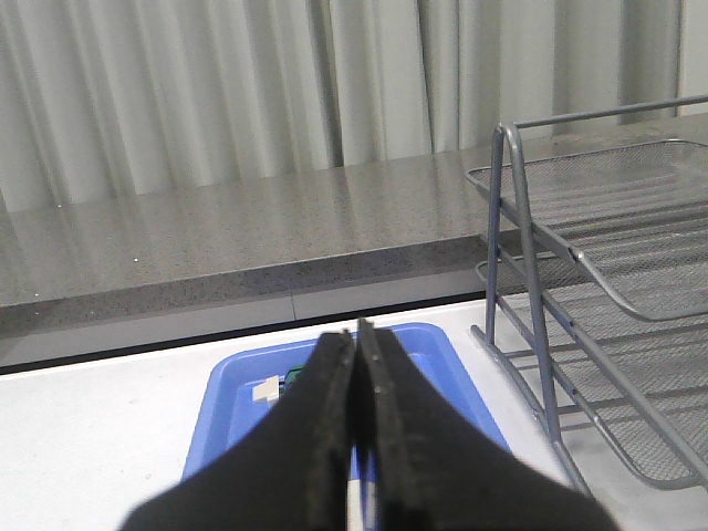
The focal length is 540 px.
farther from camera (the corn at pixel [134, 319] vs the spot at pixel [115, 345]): no corn in view
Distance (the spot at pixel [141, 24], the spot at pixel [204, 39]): 0.143 m
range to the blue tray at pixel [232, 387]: 0.593 m
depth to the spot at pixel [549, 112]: 1.294 m
